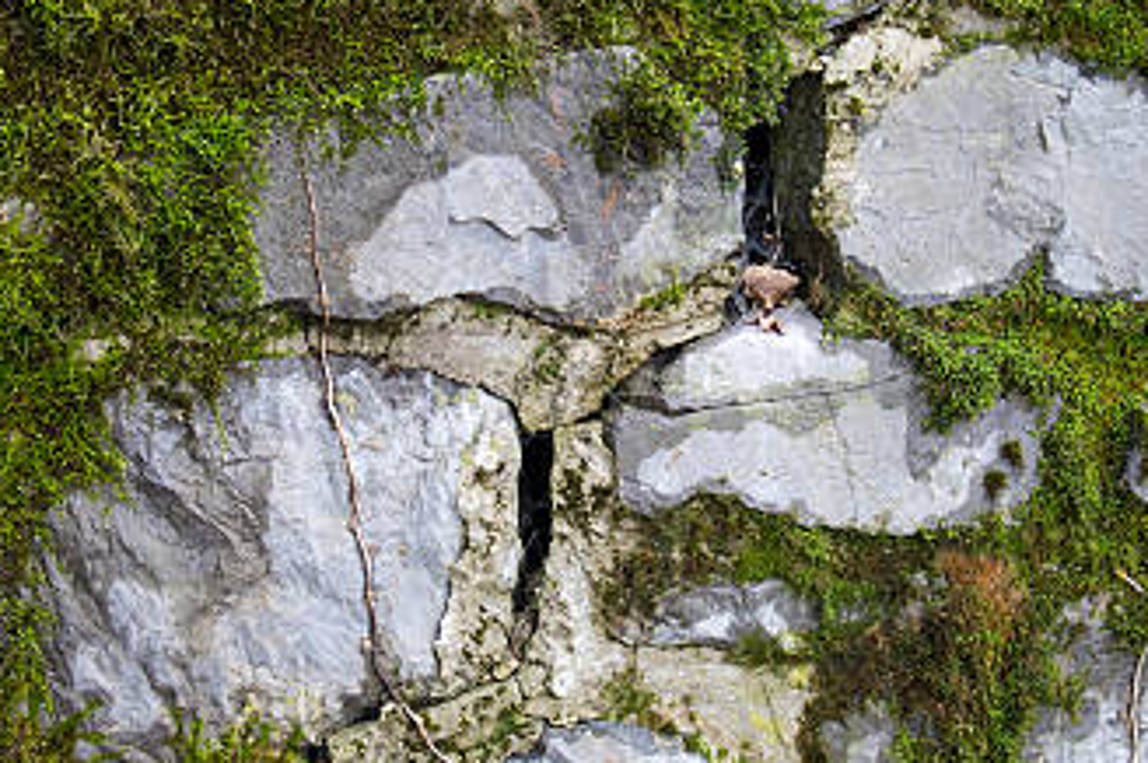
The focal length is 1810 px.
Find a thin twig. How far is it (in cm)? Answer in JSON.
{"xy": [355, 488], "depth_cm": 88.3}
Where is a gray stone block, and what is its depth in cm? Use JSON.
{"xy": [495, 208], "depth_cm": 88.6}
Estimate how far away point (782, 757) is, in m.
0.937
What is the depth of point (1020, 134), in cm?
94.0
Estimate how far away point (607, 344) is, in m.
0.915
